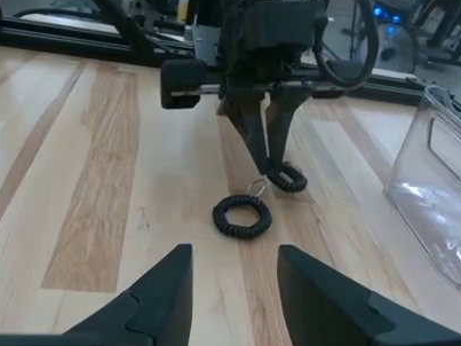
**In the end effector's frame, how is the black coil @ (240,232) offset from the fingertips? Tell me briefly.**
It's 1.9 cm right, 7.4 cm down and 16.8 cm forward.

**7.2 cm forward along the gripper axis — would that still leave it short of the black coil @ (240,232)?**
yes

